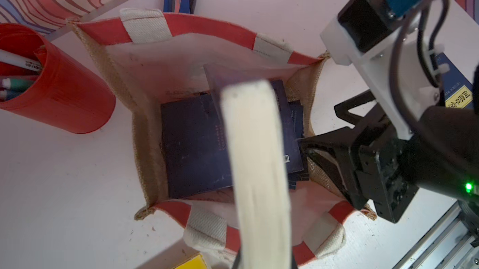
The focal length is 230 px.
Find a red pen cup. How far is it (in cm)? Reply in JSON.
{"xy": [70, 99], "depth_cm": 33.3}
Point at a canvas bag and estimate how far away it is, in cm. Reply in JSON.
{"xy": [149, 48], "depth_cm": 25.3}
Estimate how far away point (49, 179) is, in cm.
39.6
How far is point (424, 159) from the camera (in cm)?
16.0
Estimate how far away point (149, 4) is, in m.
0.493
